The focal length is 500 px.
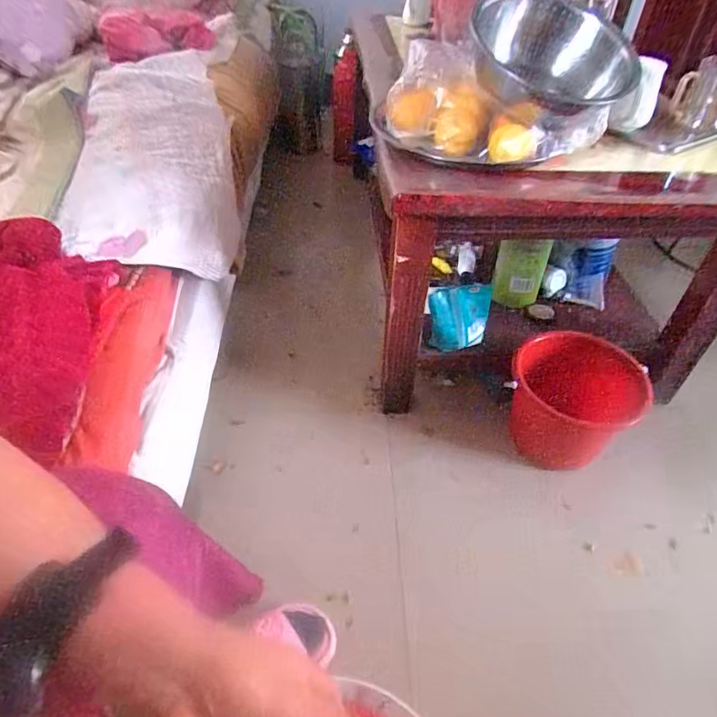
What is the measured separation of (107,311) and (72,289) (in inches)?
1.83

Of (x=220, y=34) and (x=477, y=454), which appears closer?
(x=477, y=454)

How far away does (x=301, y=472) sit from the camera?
2.965ft

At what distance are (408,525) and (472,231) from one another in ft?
1.59

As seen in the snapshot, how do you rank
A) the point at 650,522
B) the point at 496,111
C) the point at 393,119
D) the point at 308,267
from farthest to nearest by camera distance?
the point at 308,267, the point at 650,522, the point at 393,119, the point at 496,111

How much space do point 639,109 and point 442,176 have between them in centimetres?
40.3

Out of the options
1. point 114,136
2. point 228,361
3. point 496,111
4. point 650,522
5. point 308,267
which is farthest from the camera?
point 308,267

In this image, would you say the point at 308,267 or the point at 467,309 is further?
the point at 308,267

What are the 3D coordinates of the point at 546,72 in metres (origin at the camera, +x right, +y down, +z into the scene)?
(0.282, -0.428, 0.742)

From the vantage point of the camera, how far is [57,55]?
112.7 cm

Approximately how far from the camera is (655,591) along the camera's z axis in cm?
75.9

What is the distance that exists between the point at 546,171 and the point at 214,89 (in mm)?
743

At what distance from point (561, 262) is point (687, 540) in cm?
57.0

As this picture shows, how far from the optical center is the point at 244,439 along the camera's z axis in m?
0.95

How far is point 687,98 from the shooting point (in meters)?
0.86

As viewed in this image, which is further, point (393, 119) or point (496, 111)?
point (393, 119)

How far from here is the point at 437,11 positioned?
139.1 centimetres

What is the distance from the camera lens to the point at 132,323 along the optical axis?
2.150ft

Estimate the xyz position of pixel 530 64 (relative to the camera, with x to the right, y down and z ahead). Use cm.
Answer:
(26.9, -46.0, 77.6)

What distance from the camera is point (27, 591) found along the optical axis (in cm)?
26.7

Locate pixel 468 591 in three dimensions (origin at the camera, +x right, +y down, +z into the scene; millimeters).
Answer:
(169, 357, 761)

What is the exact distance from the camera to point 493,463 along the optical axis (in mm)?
902

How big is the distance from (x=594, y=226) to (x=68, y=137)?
975mm
